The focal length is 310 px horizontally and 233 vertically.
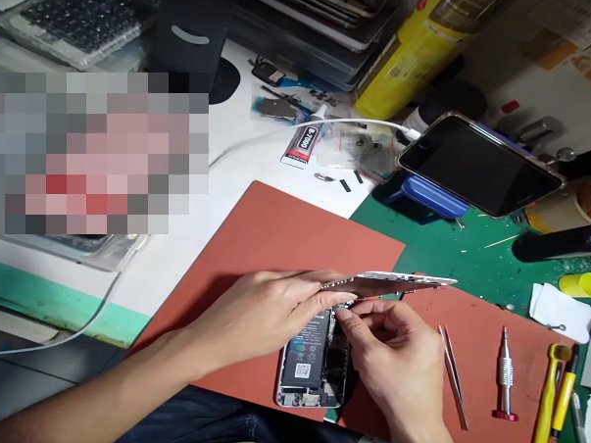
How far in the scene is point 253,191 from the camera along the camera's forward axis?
32.8 centimetres

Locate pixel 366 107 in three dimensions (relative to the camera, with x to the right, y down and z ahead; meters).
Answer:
(0.081, -0.171, 0.410)

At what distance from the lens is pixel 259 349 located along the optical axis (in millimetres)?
207

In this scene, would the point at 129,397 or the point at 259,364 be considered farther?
the point at 259,364

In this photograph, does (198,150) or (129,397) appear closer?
(129,397)

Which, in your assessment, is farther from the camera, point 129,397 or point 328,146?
point 328,146

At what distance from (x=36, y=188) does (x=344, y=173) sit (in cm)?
29.3

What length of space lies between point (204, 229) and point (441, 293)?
27.4cm

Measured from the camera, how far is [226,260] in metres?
0.291

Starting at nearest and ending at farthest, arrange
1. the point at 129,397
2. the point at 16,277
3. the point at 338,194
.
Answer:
the point at 129,397, the point at 16,277, the point at 338,194

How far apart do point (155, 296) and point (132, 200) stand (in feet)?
0.367

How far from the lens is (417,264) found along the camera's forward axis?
0.356 metres

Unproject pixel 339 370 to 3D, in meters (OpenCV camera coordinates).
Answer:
(0.043, 0.188, 0.272)

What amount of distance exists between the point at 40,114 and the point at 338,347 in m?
0.364

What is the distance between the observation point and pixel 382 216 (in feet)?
1.206

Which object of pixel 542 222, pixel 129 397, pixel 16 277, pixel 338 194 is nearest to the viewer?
pixel 129 397

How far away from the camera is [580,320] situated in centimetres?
39.0

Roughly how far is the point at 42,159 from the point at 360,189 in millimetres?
300

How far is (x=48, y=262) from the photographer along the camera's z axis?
0.252 metres

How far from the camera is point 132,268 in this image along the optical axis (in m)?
0.263

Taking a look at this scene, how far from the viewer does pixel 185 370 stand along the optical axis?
0.640 feet

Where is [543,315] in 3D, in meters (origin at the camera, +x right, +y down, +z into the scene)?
(0.302, 0.153, 0.376)

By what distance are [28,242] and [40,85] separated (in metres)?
0.162
